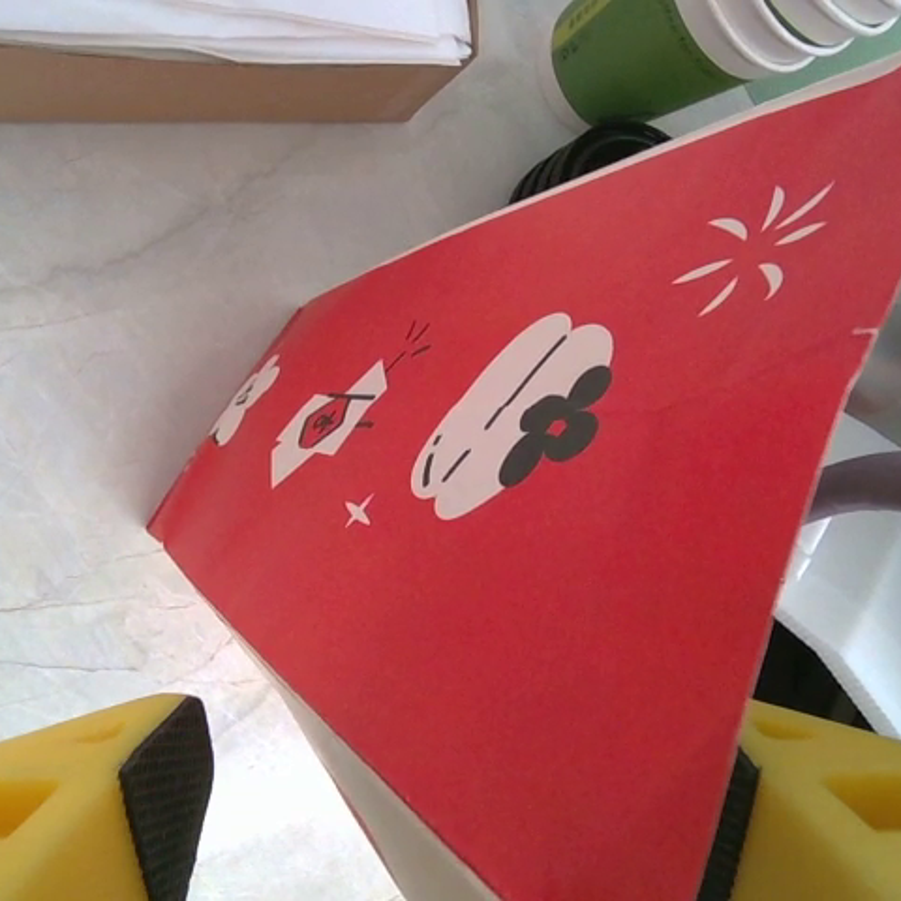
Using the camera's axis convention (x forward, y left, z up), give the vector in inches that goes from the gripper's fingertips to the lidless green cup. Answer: (8.9, -3.3, 8.2)
